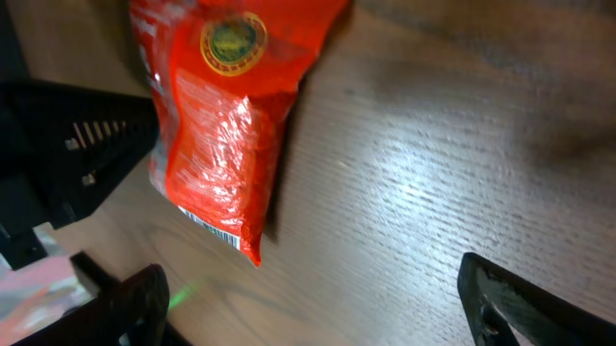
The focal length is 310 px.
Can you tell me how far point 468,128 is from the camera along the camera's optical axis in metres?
0.113

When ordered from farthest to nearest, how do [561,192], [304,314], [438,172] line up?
[304,314] → [438,172] → [561,192]

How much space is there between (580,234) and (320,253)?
0.388 feet

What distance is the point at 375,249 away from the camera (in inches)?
6.26

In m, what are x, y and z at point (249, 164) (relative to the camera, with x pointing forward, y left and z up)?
(0.153, 0.027, 0.003)

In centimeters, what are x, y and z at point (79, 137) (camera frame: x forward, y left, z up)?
(15.4, 11.2, 1.7)

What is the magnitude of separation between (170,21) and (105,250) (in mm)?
411

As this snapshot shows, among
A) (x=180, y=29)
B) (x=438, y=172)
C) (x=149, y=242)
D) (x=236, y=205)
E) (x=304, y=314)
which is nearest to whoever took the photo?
(x=438, y=172)

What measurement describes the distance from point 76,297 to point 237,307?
0.953 meters

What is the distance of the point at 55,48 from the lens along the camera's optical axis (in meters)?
0.281

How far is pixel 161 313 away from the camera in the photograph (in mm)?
86

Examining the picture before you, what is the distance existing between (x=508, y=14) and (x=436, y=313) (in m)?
0.132

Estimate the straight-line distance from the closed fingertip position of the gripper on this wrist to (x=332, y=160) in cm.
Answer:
7.2

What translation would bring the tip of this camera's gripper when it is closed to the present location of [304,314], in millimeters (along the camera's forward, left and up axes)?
(123, 0, -65)

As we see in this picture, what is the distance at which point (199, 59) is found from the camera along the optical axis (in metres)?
0.143

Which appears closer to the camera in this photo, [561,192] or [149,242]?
[561,192]

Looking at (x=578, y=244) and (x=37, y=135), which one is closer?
(x=578, y=244)

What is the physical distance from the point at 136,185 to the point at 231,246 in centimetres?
12.6

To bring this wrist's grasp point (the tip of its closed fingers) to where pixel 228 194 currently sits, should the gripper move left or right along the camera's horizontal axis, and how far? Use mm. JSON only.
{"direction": "left", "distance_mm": 41}

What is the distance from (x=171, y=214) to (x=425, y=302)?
0.711 ft

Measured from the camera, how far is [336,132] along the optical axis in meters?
0.146

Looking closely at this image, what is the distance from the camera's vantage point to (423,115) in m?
0.121

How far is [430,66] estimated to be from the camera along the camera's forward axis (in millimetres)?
112

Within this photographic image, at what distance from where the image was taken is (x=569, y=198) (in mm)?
104

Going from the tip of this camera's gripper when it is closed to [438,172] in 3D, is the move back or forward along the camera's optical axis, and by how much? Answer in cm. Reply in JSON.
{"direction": "forward", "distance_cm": 3.1}

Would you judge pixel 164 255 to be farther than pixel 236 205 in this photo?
Yes

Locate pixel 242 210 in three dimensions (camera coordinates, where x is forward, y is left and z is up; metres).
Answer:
(0.169, 0.034, -0.021)
